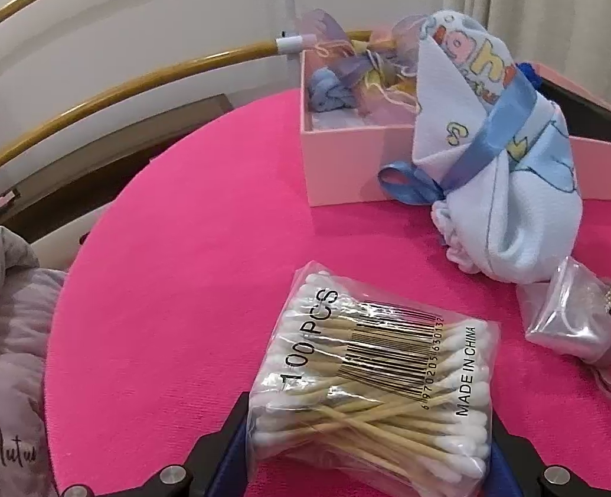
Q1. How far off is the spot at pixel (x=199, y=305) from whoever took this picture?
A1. 0.190 m

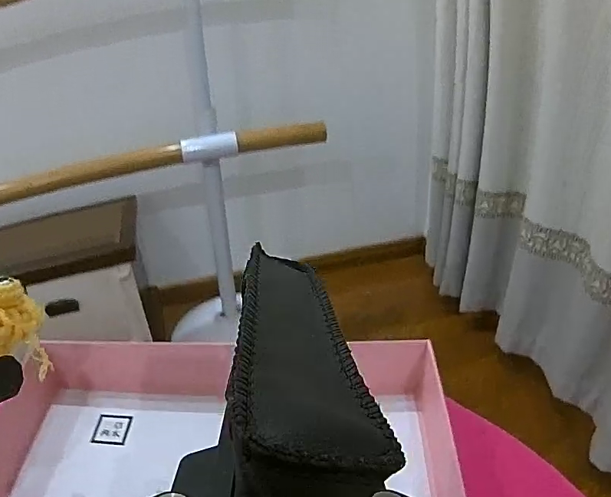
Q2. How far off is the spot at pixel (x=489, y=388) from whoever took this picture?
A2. 1.181 m

